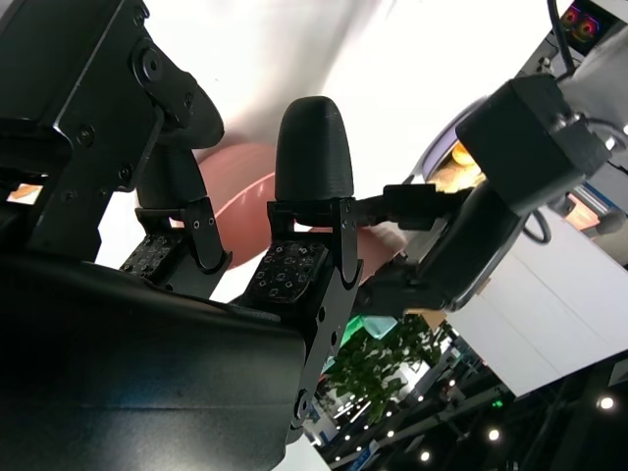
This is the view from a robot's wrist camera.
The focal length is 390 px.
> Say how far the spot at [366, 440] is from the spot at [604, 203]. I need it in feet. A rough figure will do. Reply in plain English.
The actual distance between the spot at [366, 440] and the spot at [604, 203] is close to 11 feet.
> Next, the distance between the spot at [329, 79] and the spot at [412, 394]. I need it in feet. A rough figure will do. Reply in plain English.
Measured in 3D, the distance from the spot at [329, 79] to the spot at [412, 394] is 14 feet.
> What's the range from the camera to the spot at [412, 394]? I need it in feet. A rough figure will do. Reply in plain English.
The estimated depth of the spot at [412, 394] from the camera is 14 feet.
